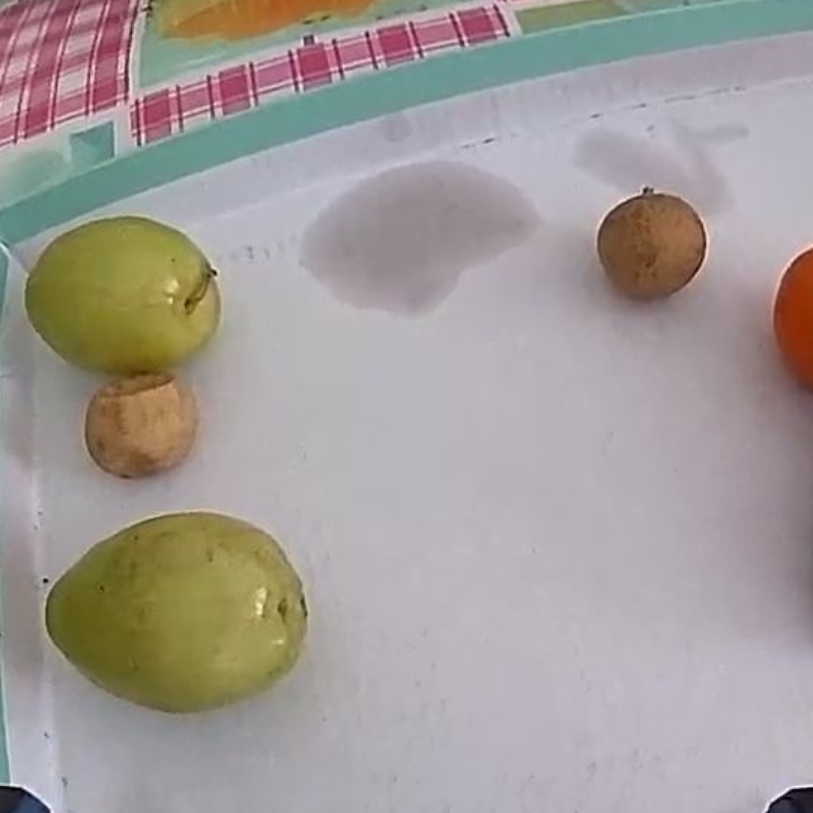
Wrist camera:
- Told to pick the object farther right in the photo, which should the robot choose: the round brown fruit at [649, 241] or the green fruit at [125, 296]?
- the round brown fruit
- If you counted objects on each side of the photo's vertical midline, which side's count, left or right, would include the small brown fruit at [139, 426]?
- left
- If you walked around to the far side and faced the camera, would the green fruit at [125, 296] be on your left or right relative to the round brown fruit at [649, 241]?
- right
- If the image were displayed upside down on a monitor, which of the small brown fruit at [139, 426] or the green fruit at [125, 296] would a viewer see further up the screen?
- the small brown fruit
